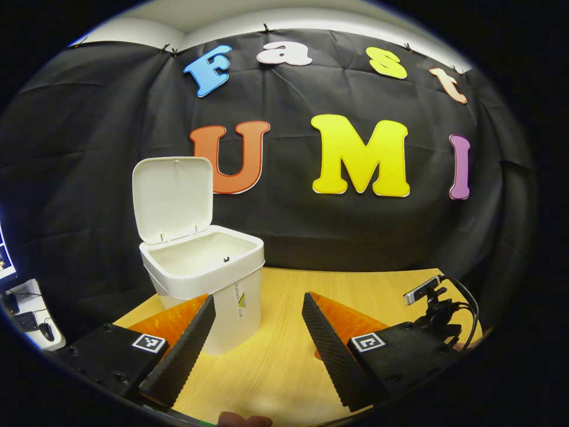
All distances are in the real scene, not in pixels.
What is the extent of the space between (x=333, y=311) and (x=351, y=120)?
64.0 cm

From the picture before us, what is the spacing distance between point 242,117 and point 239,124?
32 millimetres

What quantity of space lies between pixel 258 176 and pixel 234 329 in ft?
1.721

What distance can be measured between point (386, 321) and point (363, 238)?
33.6 centimetres

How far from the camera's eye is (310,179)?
1.976ft

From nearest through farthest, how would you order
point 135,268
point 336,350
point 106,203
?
point 336,350
point 106,203
point 135,268

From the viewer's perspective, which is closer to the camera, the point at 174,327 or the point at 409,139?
the point at 174,327

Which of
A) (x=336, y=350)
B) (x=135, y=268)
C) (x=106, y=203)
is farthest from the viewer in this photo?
(x=135, y=268)

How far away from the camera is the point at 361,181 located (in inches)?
22.46

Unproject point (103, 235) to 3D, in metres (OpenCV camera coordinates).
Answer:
(-0.713, 0.094, 0.489)

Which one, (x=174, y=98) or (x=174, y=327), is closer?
(x=174, y=327)

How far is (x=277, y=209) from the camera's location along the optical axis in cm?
64.6

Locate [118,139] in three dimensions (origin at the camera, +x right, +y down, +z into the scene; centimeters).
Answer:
(-66.6, -36.0, 49.1)

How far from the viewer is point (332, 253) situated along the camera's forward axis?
659 mm

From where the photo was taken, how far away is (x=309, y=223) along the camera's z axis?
64.0cm

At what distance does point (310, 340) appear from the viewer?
0.361 m

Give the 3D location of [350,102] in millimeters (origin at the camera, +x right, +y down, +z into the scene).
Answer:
(243, -438, 531)

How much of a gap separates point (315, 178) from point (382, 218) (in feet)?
0.914

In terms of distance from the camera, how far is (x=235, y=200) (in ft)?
2.145

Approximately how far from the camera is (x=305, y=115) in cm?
56.5

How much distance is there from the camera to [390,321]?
1.247ft

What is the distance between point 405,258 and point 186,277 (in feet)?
2.412
